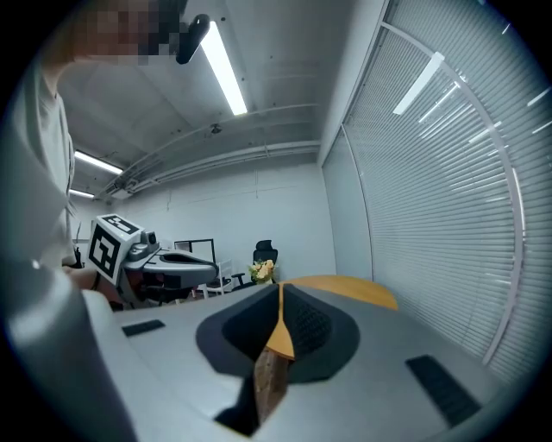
> I want to know how far pixel (219, 168) is from the camera.
2.87 m.
> Quick one: pixel (344, 173) or pixel (366, 116), which is farther out from the camera?
Pixel (344, 173).
> Find the difference in distance from the camera, pixel (224, 213) versus pixel (341, 241).
0.83 m.
> I'm wondering how far pixel (335, 215) is from pixel (344, 173).
0.75 m.
> Can you tell how far pixel (225, 109) is from the camera?
2.07 m.
> Find the depth of pixel (335, 215).
2.01 m.
> What distance is there between pixel (366, 116) and pixel (225, 109)?
2.62 m.
